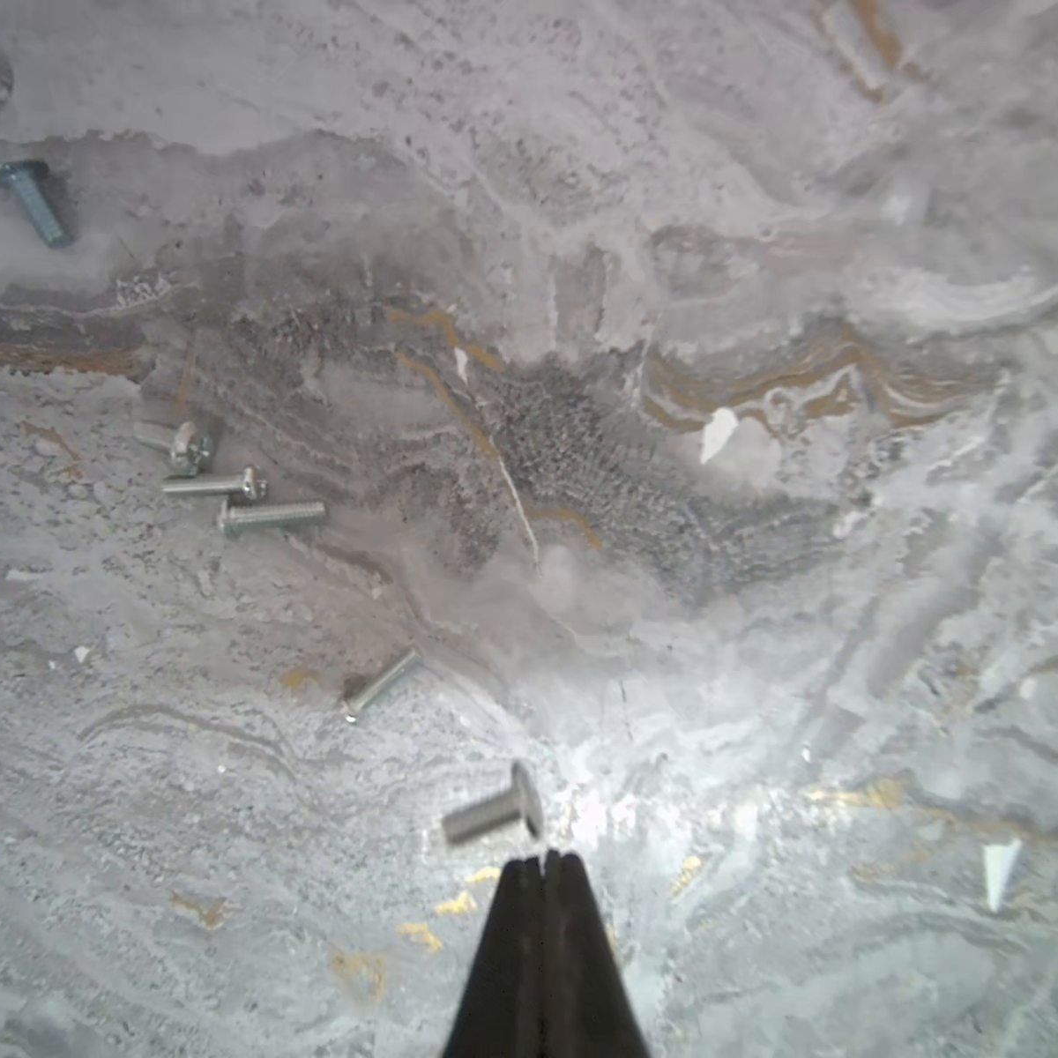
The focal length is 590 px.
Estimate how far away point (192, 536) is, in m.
0.138
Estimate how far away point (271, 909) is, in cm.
14.9
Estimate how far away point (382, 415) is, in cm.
13.6
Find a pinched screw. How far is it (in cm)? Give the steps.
Pixel: (248, 487)
Edge pixels: (161, 484), (266, 484)
Apparent span = 266 - 161 = 105 px
Actual span ≈ 2.3 cm
Distance from the camera = focal length · actual span / apparent span = 590 · 2.3 / 105 = 12.9 cm
